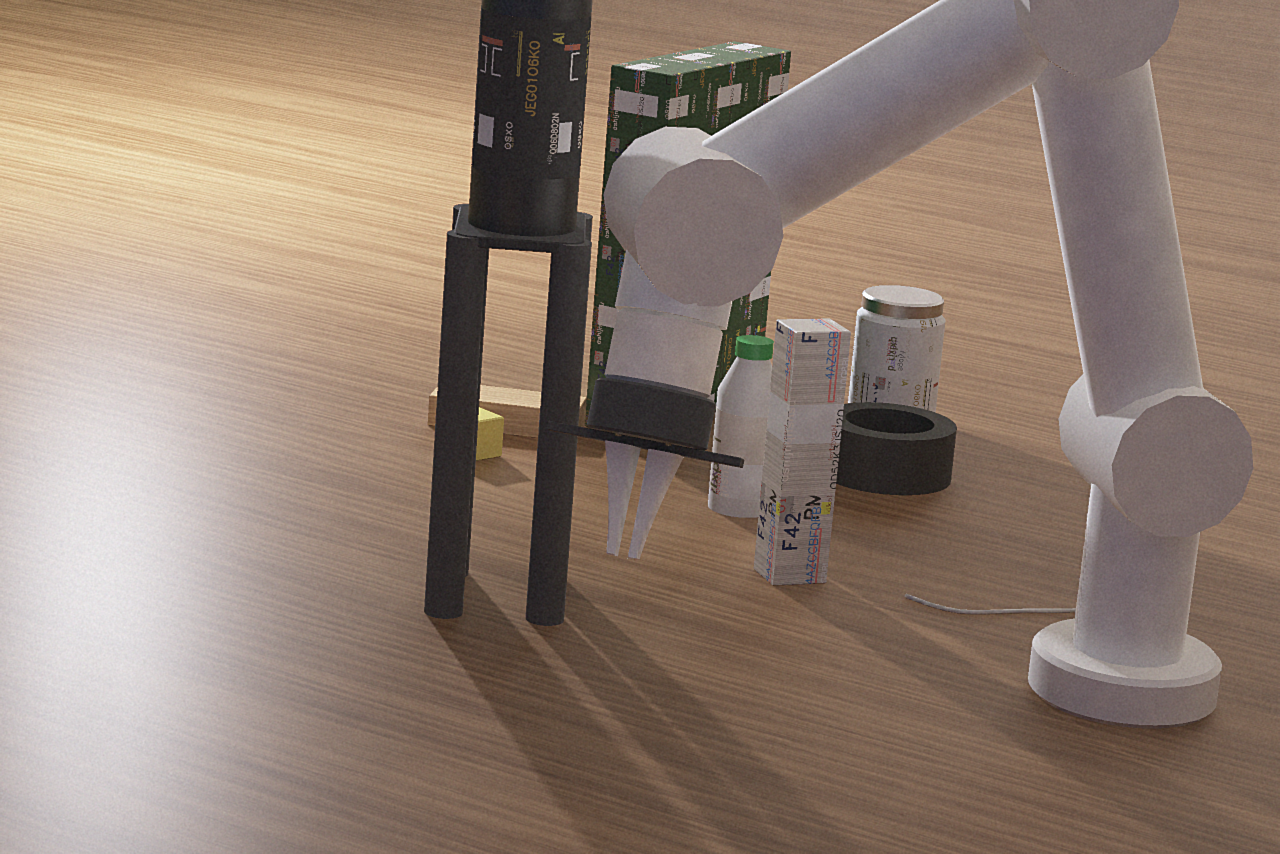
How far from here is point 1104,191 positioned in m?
1.924

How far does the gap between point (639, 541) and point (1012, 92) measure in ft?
1.245

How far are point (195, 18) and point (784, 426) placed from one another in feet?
8.667

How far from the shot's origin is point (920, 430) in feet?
8.382

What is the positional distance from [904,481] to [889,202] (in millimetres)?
1233

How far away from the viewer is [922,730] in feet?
6.488

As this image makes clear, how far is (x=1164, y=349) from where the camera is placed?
6.437ft

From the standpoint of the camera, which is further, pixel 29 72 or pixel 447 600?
pixel 29 72

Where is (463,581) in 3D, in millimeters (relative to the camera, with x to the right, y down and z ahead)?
(-125, 110, 2116)

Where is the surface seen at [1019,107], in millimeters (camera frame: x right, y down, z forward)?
(564, -475, 4434)

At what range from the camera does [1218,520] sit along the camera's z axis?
1987mm

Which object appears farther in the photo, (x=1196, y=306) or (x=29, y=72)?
(x=29, y=72)

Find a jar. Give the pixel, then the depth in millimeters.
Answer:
(898, 347), 2637 millimeters

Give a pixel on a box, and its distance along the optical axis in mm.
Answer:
[801,451], 2213 mm

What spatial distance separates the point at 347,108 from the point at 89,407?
1509 mm

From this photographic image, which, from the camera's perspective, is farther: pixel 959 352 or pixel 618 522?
pixel 959 352

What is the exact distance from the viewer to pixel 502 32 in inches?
79.56

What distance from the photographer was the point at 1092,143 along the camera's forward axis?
6.280 ft

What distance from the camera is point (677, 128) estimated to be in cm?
201.3
